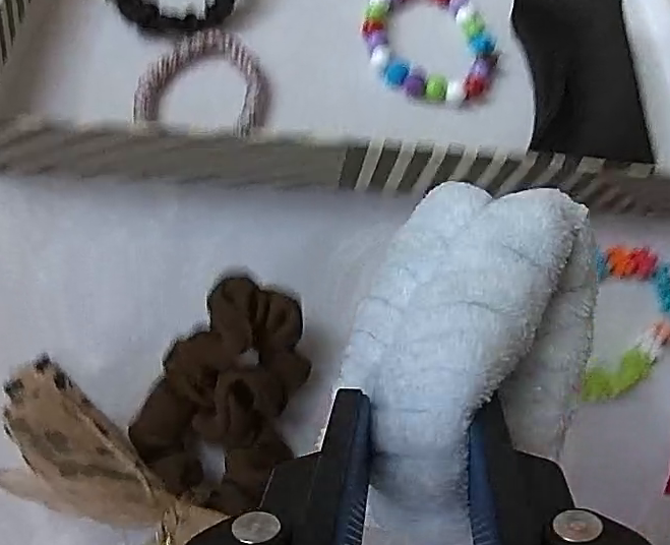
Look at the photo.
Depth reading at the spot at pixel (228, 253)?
0.224 metres
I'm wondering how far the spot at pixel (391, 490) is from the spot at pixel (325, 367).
0.094 metres
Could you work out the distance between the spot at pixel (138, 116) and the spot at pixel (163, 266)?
0.062 metres
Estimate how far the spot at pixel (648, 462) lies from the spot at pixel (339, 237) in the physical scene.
0.148 metres
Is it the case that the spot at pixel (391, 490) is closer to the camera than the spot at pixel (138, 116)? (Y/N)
Y
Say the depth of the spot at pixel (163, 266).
0.220 metres
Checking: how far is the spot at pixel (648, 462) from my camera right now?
0.213 metres
